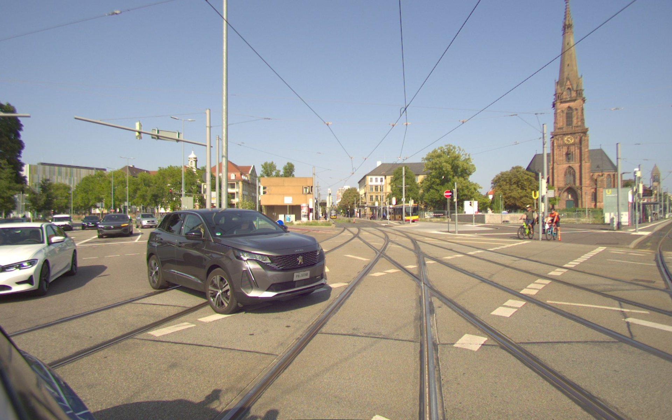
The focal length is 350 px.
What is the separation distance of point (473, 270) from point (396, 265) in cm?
207

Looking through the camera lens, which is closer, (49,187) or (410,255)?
(410,255)

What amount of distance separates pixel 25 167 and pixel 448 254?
58.8 meters

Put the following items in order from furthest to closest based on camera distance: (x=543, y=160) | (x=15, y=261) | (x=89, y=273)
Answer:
(x=543, y=160) > (x=89, y=273) > (x=15, y=261)

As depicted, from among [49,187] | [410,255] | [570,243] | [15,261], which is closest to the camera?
[15,261]

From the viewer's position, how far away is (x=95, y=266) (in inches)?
446

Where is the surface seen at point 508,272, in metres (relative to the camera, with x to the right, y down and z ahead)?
(4.40, 1.54, 8.65)

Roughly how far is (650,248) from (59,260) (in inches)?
829

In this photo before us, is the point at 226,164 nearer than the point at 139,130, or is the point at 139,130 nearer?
the point at 226,164

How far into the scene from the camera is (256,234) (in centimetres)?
615

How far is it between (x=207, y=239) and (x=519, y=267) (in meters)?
8.36

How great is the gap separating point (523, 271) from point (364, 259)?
183 inches

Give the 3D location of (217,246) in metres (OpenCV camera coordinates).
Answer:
(-1.70, 0.55, 5.26)

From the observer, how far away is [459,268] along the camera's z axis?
31.1 ft

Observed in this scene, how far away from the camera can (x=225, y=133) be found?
12730mm

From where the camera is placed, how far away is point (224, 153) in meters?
12.8

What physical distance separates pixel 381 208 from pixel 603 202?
32.7m

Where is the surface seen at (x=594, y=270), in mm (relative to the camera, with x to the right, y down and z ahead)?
(6664, 1519, 8835)

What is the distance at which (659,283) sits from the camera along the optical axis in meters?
7.27

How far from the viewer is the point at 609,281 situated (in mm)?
7421

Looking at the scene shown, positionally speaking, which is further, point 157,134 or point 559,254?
point 157,134

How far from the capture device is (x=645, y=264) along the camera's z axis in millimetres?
10039

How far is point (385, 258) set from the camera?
12.0 m
